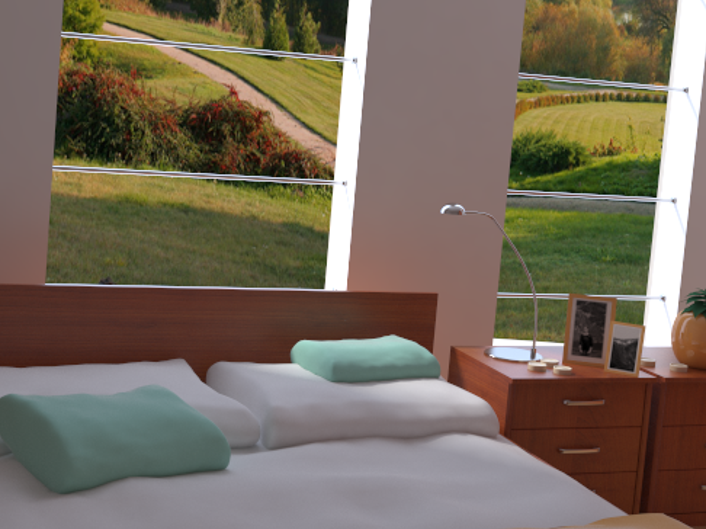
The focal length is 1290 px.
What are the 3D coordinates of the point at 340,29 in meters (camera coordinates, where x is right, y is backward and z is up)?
(-0.06, -5.87, 1.08)

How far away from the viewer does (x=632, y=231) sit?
20.2ft

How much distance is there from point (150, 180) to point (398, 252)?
2121mm

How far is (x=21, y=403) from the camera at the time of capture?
2656mm

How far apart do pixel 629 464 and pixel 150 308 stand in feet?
4.46

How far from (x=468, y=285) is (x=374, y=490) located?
144 centimetres

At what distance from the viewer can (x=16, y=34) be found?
3.44m

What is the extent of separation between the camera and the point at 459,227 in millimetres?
4001

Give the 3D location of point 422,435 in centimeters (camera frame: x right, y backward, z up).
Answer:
(17, -313, -41)

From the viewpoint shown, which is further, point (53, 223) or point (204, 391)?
point (53, 223)

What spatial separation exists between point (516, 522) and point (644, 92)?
3.87 m

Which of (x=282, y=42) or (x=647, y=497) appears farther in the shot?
(x=282, y=42)

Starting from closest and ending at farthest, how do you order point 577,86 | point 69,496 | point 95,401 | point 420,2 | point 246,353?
point 69,496
point 95,401
point 246,353
point 420,2
point 577,86

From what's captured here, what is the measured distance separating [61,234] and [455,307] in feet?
7.47

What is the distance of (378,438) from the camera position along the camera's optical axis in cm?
308

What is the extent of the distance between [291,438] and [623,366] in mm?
1013

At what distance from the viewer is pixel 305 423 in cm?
300

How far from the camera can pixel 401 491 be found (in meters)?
2.71

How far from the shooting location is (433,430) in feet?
10.3

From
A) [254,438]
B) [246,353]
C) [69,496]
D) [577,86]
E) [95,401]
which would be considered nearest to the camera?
[69,496]

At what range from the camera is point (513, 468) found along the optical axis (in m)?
2.94

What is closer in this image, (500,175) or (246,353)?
(246,353)

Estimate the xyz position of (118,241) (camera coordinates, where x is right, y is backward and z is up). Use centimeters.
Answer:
(-105, -575, 10)
